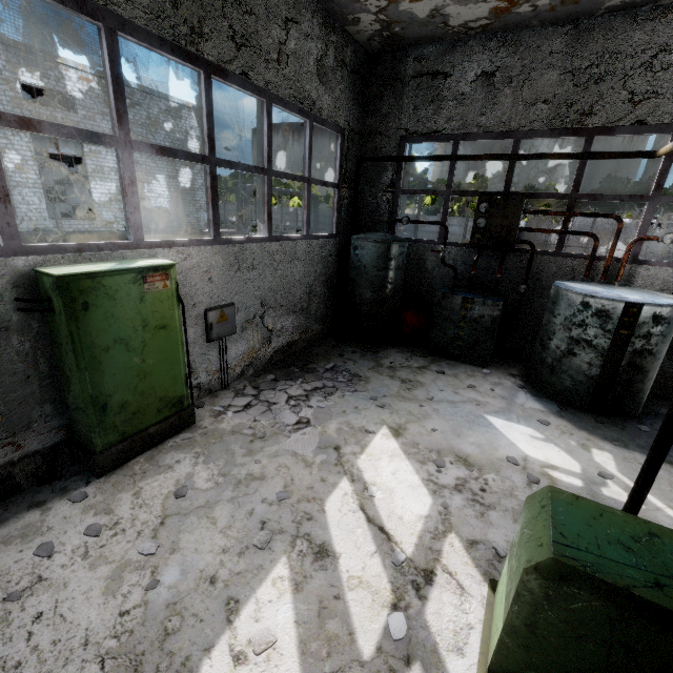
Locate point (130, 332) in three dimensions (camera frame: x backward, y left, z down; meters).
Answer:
(-4.07, 2.49, -0.04)

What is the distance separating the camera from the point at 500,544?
3.57 meters

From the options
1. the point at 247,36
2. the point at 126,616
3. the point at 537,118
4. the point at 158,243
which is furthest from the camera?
the point at 537,118

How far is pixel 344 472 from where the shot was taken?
4.45 meters

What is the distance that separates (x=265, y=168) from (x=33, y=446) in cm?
532

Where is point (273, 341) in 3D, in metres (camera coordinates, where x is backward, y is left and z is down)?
(-7.38, 1.37, 0.10)

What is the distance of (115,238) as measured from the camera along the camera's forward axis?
71.7 feet

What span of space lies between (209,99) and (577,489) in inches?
291

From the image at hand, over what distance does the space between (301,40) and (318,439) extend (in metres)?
7.01

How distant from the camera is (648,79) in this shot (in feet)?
19.9

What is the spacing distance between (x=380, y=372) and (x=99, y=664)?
5.81 metres

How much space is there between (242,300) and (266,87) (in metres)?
3.60

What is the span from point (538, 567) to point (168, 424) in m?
4.56

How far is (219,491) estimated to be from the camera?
4031mm

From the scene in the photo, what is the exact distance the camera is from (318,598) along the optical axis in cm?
298

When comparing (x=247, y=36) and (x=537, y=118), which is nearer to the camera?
(x=247, y=36)

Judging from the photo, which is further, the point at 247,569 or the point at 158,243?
the point at 158,243

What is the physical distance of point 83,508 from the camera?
3701mm

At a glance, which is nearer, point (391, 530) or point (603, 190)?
point (391, 530)

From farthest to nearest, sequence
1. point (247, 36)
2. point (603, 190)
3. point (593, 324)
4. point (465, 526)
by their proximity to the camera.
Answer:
point (603, 190) → point (593, 324) → point (247, 36) → point (465, 526)

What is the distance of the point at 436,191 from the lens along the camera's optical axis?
8336mm

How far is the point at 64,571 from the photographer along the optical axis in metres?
3.07

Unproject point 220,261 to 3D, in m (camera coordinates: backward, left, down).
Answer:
(-5.61, 1.94, -1.25)
